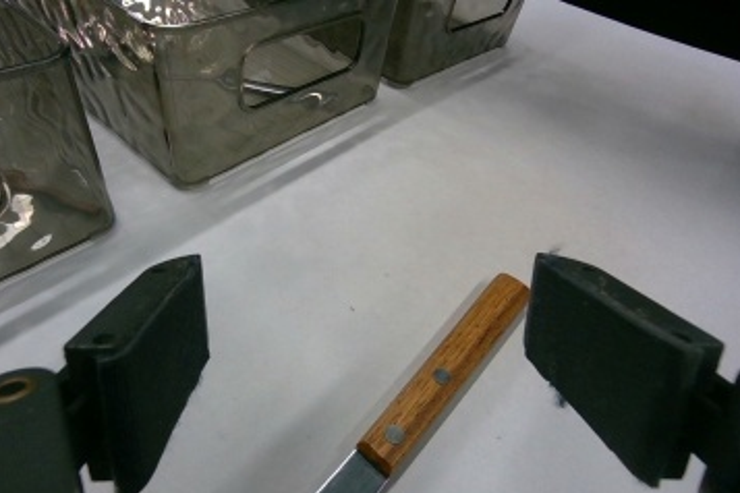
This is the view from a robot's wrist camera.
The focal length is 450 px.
the wooden handle_width - 1.3 centimeters
